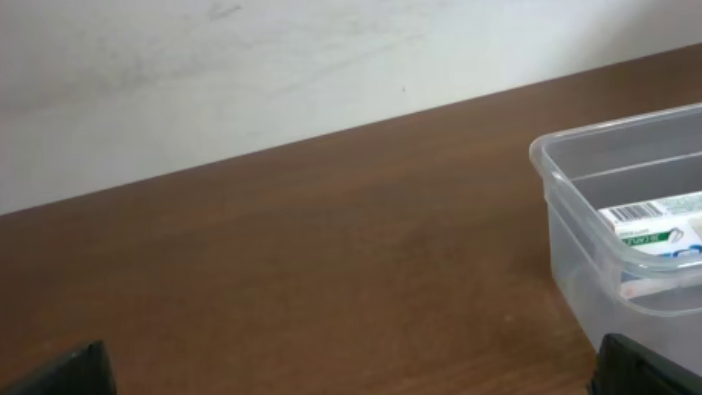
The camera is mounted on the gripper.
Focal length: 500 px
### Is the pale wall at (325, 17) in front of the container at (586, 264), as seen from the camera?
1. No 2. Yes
1. No

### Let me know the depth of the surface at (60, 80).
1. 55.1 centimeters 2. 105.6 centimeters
1. 55.1 centimeters

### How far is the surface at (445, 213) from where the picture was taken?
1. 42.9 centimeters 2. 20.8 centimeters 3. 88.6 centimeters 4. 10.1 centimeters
1. 42.9 centimeters

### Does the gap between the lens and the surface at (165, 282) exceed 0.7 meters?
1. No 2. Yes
1. No

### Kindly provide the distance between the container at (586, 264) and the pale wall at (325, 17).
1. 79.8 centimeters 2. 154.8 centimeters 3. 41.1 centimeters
3. 41.1 centimeters

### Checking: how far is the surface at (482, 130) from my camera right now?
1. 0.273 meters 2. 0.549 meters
2. 0.549 meters

